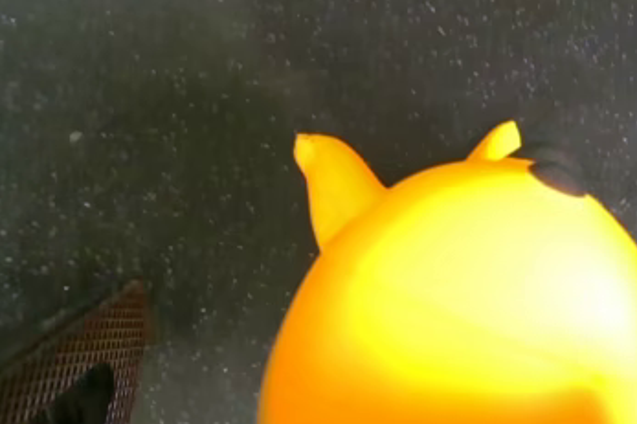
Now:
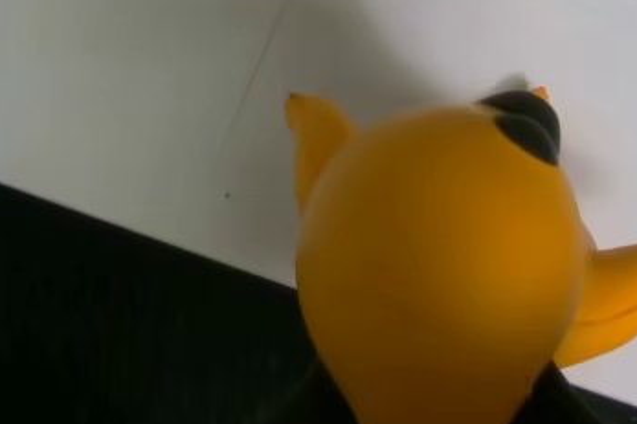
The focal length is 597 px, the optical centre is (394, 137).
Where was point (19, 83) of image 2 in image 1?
out of view
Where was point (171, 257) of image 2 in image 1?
out of view
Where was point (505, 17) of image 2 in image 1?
out of view
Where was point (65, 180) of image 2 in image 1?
out of view
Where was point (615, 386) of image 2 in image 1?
out of view
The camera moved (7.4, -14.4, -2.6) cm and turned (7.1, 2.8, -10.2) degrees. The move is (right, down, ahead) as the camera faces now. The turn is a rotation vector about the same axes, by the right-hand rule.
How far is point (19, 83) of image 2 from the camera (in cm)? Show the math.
Same point in image 1: out of view, so can't triangulate
Depth: about 19.8 cm
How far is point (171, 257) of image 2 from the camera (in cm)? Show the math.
Same point in image 1: out of view, so can't triangulate
Depth: about 18.9 cm
